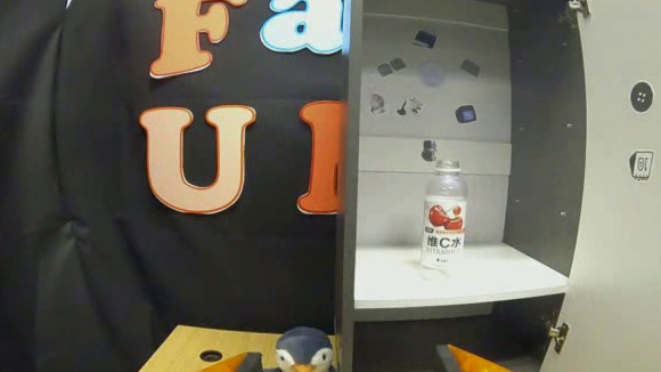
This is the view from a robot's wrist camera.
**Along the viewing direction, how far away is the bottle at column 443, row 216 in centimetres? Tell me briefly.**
51.0 cm.

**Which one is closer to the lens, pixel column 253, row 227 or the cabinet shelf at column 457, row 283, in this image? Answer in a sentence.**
It looks like the cabinet shelf at column 457, row 283 is nearer.

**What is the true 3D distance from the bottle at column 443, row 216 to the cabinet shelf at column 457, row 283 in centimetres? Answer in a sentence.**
It comes to 11.8 cm.

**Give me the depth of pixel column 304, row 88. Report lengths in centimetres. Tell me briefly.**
Roughly 89.4 cm.

